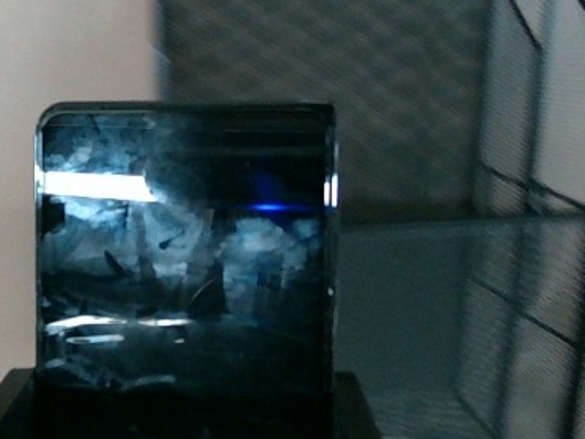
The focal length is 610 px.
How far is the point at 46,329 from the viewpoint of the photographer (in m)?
0.140

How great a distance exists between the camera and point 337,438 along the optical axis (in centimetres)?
13.6

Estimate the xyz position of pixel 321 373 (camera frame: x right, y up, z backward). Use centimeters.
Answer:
(0.6, -3.5, -14.5)

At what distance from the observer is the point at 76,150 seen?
0.136 meters

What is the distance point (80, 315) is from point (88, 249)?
0.052 ft

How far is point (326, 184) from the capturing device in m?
0.141

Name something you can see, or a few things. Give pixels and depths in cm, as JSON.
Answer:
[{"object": "basket", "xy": [475, 252], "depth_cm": 47.4}, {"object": "long black phone", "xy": [186, 252], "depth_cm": 14.0}]

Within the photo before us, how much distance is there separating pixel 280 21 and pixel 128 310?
12.08 inches

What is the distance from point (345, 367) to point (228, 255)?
363mm

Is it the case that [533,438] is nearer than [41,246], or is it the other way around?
[41,246]

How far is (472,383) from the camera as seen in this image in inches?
19.45

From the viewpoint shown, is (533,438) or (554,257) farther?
(533,438)

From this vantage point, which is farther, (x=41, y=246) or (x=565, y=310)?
(x=565, y=310)

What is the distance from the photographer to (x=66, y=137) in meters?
0.135

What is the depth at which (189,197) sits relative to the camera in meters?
0.138

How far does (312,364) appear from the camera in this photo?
0.475 feet

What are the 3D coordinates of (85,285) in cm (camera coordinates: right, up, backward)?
(-4.8, -1.5, -13.9)

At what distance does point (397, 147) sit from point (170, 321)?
0.336 metres
